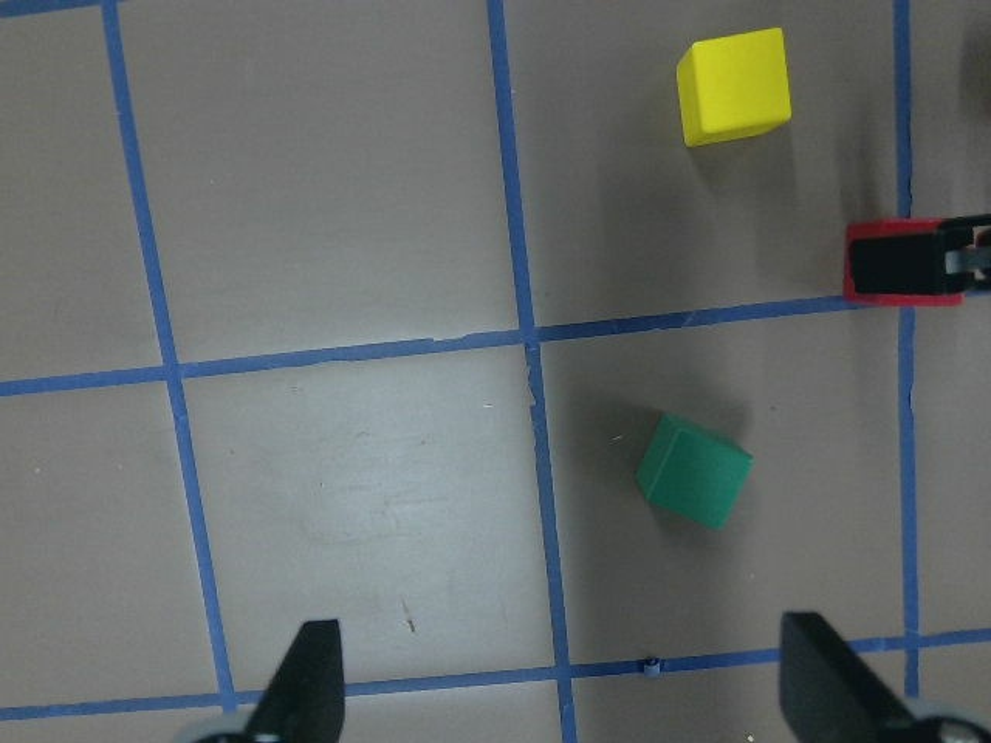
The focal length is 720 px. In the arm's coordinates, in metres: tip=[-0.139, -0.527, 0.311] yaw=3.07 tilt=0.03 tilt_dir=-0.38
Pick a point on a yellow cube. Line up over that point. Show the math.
Yellow cube: at (734, 96)
Spot straight below the gripper: (534, 410)
Error right in the image ≈ 0.111 m
Error up in the image ≈ 0.182 m
Image right, in the arm's axes = (cos(yaw), sin(yaw)) = (cos(3.07), sin(3.07)) = (-0.997, 0.072)
Image up, in the arm's axes = (-sin(yaw), cos(yaw)) = (-0.072, -0.997)
Move = error right × image right + error up × image up = 0.111 × (-0.997, 0.072) + 0.182 × (-0.072, -0.997) = (-0.124, -0.173) m
Goal = tip + move = (-0.139, -0.527) + (-0.124, -0.173) = (-0.263, -0.700) m
Distance to move = √((-0.124)² + (-0.173)²) = 0.213 m
Lined up already (within 0.02 m)? 0.213 ≥ 0.02, so no
